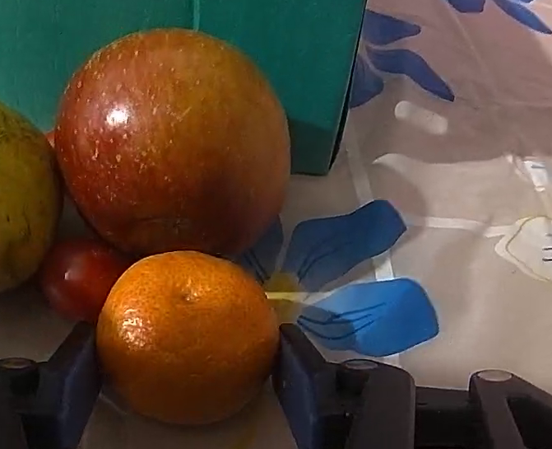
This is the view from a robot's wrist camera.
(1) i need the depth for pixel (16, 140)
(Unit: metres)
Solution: Approximately 0.156 m
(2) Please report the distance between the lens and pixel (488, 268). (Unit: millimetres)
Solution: Approximately 209 mm
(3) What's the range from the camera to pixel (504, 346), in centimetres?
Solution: Approximately 18.8 cm
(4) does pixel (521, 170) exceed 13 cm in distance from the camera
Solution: Yes
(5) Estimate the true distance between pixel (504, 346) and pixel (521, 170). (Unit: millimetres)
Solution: Approximately 94 mm
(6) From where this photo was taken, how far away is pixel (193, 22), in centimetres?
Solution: Approximately 18.1 cm
